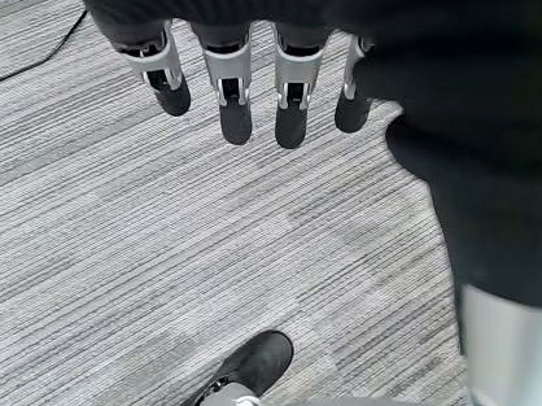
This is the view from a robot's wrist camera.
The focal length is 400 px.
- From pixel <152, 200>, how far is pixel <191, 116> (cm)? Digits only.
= 15.6
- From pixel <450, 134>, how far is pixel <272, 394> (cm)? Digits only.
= 56.2
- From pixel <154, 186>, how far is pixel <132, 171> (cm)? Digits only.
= 4.1
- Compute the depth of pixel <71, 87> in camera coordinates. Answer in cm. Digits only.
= 63.5
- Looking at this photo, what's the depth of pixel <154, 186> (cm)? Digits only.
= 60.6
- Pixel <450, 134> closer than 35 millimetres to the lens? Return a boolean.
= false
